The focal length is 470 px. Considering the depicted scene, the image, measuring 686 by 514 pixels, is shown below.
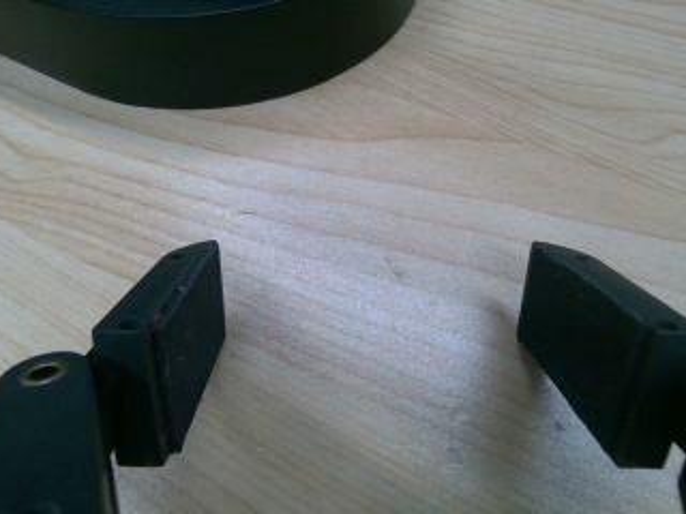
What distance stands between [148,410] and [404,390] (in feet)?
0.182

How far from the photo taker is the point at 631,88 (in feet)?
0.480

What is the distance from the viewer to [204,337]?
0.081 meters

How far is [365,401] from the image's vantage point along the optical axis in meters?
0.100

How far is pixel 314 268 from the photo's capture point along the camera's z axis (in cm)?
11.4

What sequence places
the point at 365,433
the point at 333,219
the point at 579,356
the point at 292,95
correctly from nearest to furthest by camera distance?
the point at 579,356
the point at 365,433
the point at 333,219
the point at 292,95

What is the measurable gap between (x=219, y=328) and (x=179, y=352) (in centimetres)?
3.2

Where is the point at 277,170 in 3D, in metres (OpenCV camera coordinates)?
(-0.018, -0.024, 0.128)

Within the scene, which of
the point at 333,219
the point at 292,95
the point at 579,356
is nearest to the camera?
the point at 579,356

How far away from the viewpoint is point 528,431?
98 mm

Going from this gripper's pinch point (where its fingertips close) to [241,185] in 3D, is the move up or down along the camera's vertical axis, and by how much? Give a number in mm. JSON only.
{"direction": "up", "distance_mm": 26}

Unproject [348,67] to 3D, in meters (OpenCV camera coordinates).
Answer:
(0.002, -0.060, 0.146)

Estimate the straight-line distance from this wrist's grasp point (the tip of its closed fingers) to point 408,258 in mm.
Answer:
12

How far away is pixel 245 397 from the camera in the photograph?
9.9 cm

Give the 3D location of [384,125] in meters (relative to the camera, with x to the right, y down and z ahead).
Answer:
(0.012, -0.039, 0.137)

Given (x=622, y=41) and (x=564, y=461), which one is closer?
(x=564, y=461)

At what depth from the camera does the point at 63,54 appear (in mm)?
128

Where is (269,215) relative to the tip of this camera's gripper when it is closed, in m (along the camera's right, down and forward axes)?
(-0.026, -0.017, 0.009)

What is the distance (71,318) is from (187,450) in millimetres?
42

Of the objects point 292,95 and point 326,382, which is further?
point 292,95

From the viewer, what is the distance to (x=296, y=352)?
104 mm

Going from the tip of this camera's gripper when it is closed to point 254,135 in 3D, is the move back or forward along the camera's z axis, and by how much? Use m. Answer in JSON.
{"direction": "forward", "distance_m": 0.021}

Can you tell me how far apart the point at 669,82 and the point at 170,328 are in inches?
6.51

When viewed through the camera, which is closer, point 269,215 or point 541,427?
point 541,427

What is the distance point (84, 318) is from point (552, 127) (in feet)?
0.446

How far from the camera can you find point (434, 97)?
0.142 m
